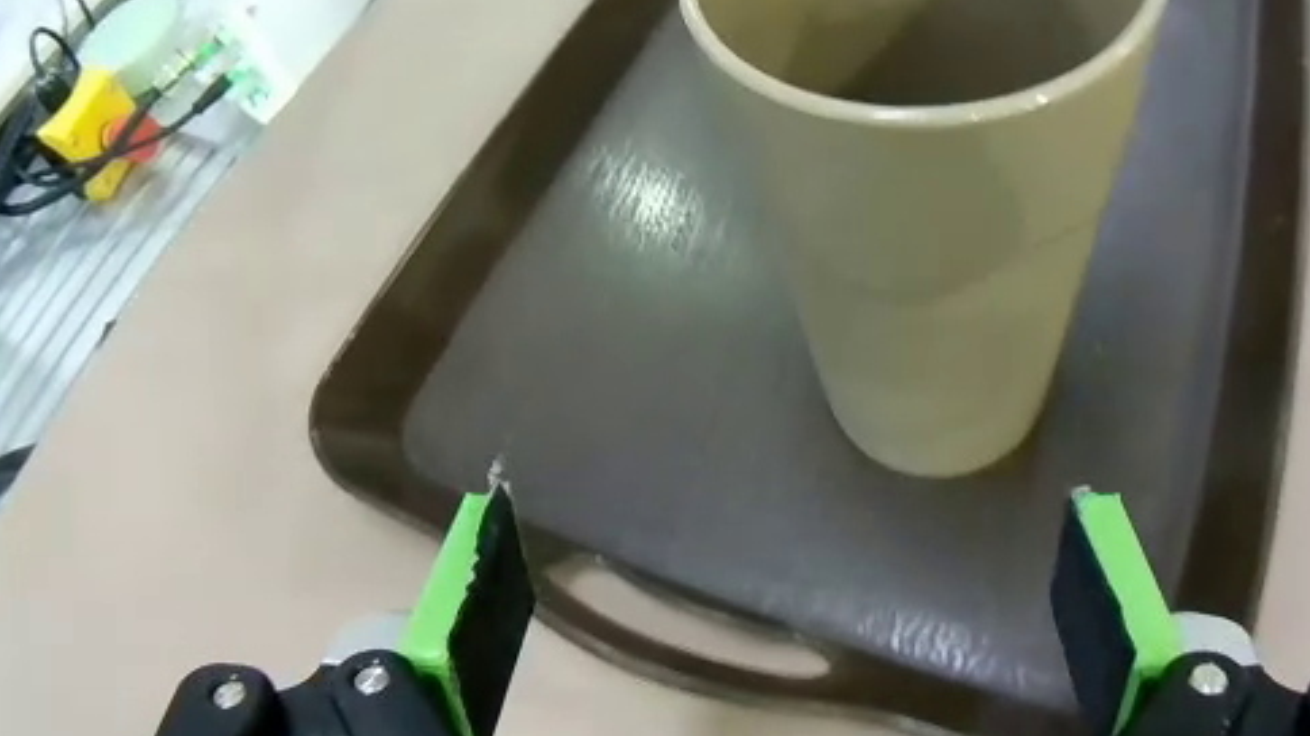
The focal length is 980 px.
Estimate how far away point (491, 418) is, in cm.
31.2
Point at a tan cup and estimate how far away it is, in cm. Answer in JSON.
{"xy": [924, 1], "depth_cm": 22.5}
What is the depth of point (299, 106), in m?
0.440
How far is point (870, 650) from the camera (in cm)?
24.7
